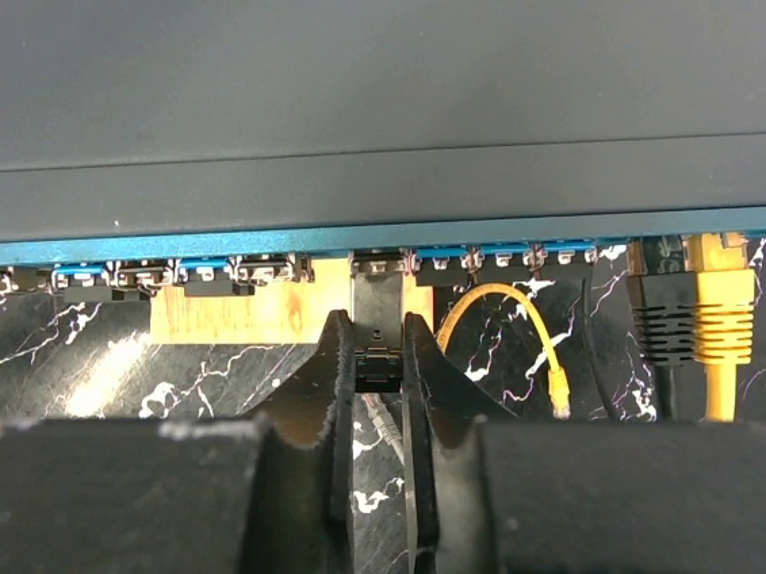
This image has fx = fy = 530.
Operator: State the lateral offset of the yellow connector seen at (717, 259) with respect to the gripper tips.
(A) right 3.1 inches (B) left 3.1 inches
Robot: A
